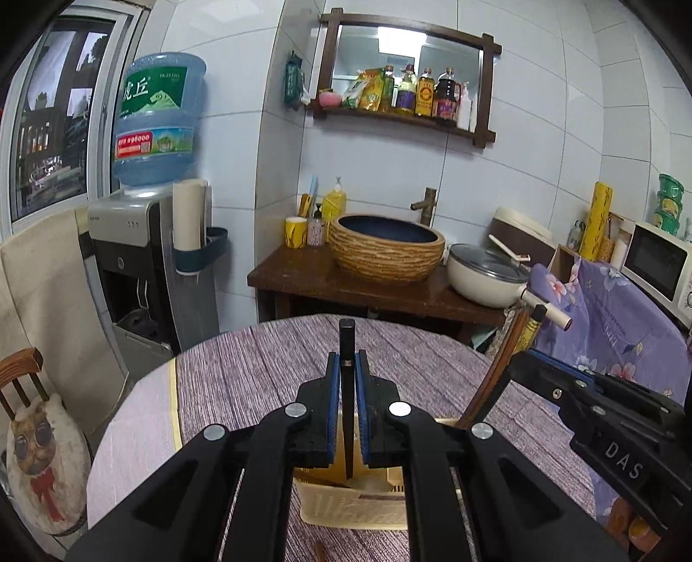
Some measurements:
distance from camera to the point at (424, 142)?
about 36.0 in

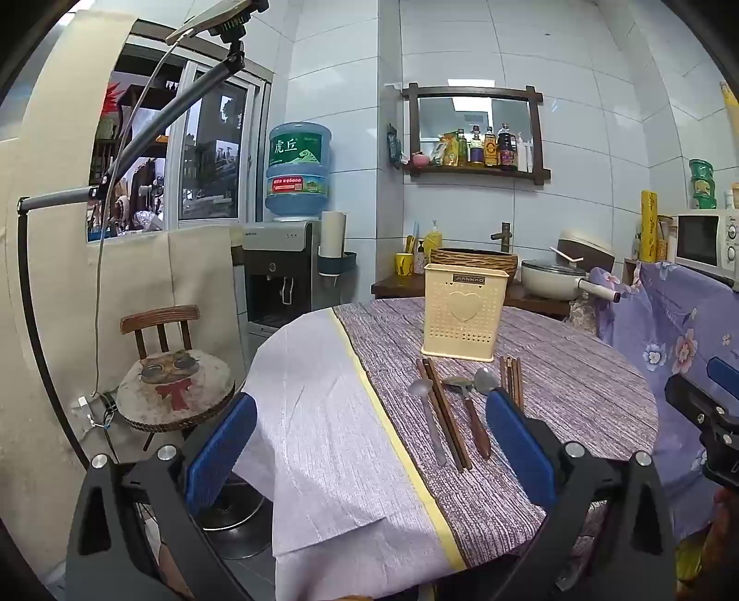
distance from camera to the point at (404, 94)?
about 48.1 in

